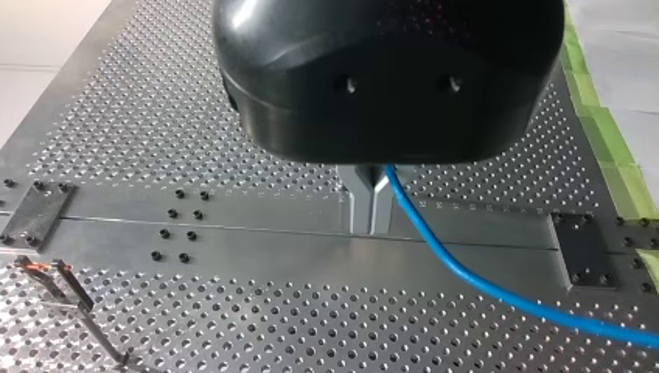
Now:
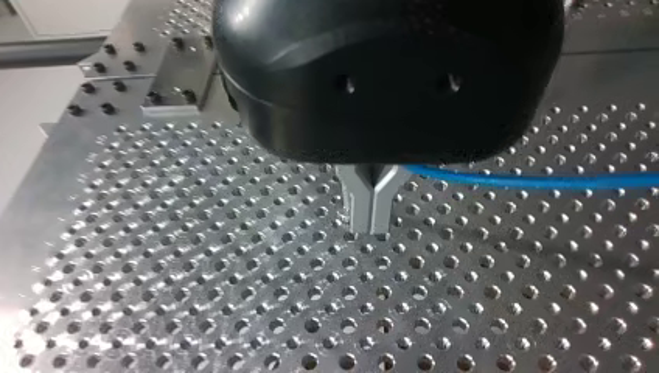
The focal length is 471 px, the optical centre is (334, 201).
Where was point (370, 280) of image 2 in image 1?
out of view
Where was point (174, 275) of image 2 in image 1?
out of view
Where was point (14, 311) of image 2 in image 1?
out of view
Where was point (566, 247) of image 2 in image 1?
out of view
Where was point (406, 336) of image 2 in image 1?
out of view
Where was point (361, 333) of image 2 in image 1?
out of view
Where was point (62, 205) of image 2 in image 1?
out of view
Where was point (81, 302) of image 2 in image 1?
out of view
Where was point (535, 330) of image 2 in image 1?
out of view
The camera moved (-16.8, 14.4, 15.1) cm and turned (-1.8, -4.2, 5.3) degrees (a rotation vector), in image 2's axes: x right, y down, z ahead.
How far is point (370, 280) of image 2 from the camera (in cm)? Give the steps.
Match in image 1: out of view, so can't triangulate
Depth by eye ≈ 27.8 cm
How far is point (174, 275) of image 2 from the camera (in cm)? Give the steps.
Match in image 1: out of view, so can't triangulate
Depth by eye ≈ 29.4 cm
